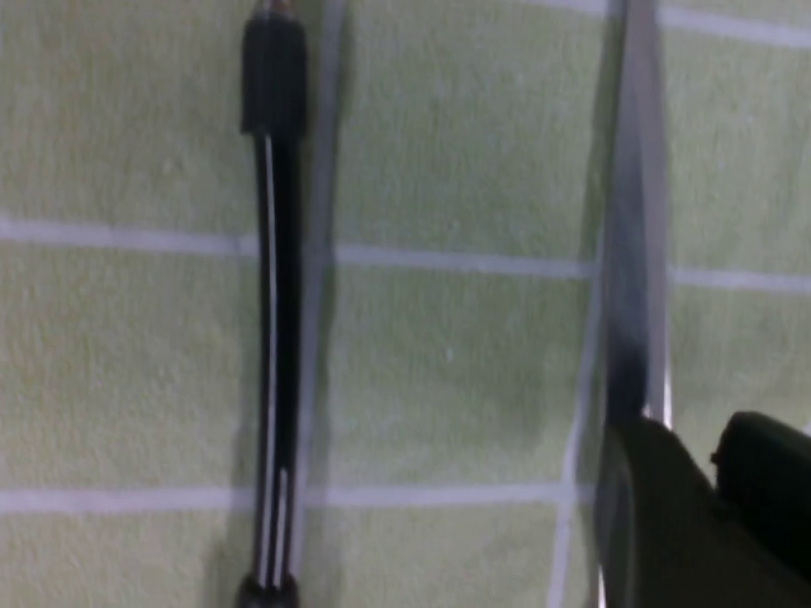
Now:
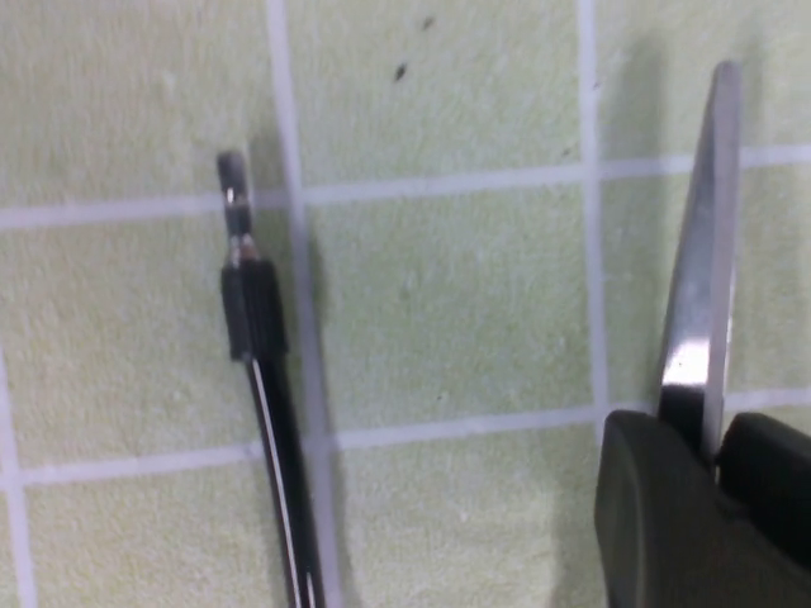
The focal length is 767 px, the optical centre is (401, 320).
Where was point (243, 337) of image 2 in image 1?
[260, 106]
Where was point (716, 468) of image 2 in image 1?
on the gripper
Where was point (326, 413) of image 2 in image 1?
[329, 219]
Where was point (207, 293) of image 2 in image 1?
[220, 53]
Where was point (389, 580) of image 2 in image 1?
[363, 408]
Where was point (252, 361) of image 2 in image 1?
[265, 137]
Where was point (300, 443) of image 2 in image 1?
[297, 246]
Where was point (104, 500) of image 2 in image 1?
[64, 270]
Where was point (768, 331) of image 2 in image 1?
[769, 217]
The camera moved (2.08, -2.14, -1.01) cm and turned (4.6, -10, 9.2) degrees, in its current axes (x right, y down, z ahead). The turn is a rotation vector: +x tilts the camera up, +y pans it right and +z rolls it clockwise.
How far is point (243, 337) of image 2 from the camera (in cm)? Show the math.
Same point in image 1: (260, 106)
Lens distortion: small
With the camera's turn undone = (260, 106) rotated by (-4.6, 10, -9.2) degrees = (370, 188)
Shift in y = 188 - 337 = -149 px
Pixels from centre = 188 - 320 = -132 px
Depth = (focal length * move down - pixels from centre * move ahead) / shift = (767 * (-2.14) - (-132) * (-1.01)) / (-149) = (-1641.38 - 133.32) / (-149) = -1774.7 / (-149) = 11.9 cm
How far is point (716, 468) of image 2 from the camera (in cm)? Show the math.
Same point in image 1: it moves with the camera, so can't triangulate
Depth ~ 11.6 cm
